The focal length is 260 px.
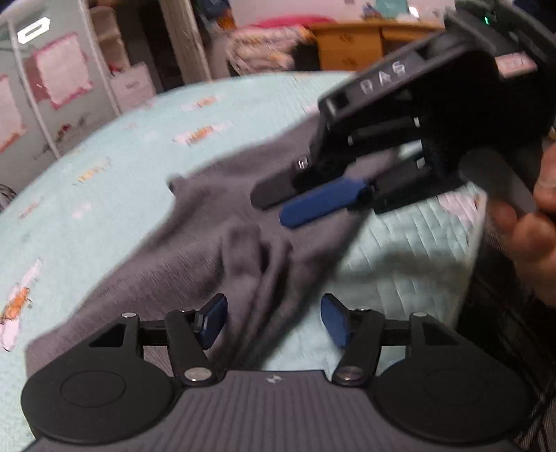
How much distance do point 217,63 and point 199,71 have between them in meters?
0.265

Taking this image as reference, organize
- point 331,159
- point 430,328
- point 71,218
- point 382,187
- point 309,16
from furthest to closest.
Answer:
point 309,16, point 71,218, point 382,187, point 331,159, point 430,328

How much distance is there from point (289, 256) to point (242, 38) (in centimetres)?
179.8

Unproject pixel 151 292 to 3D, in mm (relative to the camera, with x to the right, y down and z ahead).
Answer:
(-89, 41, 171)

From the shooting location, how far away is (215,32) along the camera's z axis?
212.9 cm

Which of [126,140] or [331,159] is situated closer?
[331,159]

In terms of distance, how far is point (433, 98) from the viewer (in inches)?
3.46

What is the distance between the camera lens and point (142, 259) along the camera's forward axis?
206 mm

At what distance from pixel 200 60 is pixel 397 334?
111.95 inches

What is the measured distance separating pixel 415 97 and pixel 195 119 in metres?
0.661

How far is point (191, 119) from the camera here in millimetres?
641

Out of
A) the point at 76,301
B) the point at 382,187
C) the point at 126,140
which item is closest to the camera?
the point at 382,187

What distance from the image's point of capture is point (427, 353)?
0.205ft

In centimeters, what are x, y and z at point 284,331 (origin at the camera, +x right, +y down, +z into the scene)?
(0.7, 6.3, 16.5)

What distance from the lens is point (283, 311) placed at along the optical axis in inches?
6.70

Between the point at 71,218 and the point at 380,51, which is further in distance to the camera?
the point at 380,51

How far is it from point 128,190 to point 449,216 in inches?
18.24

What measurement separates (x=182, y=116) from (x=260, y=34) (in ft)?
3.646

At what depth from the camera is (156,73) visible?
3.596m

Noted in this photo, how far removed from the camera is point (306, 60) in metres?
1.283

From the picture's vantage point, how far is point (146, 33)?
3064mm

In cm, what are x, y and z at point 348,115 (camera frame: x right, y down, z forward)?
(3.2, -5.2, 10.1)

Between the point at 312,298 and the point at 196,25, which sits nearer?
the point at 312,298
